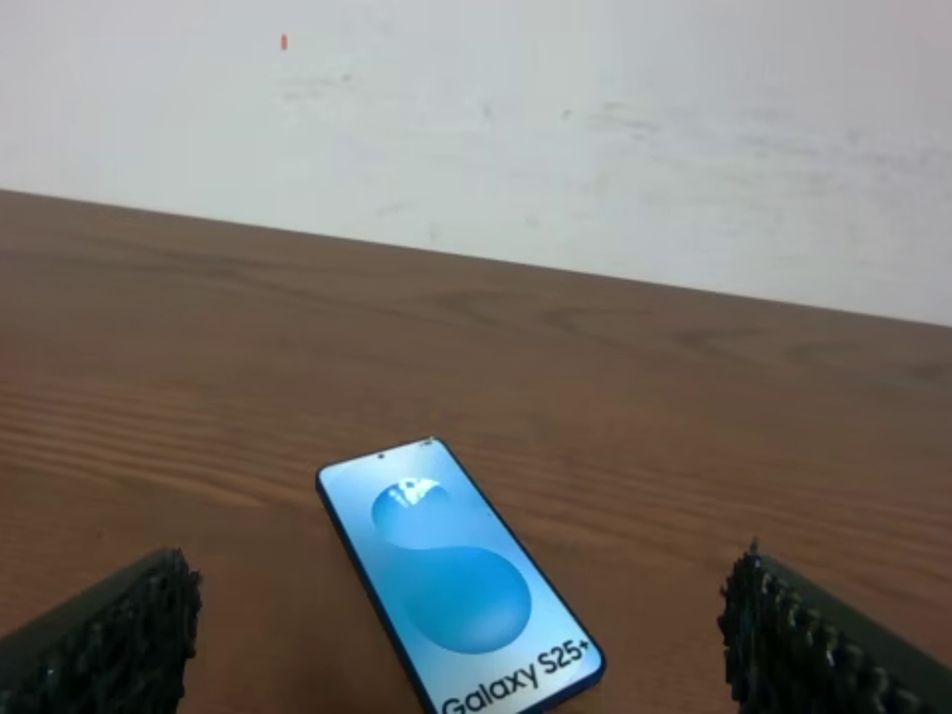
To center the phone at <498, 653> on the tool axis, the gripper moves 1.3 centimeters right and 14.6 centimeters down.
The approach-axis offset between the TCP and the phone at <498, 653> is 10.7 centimeters.
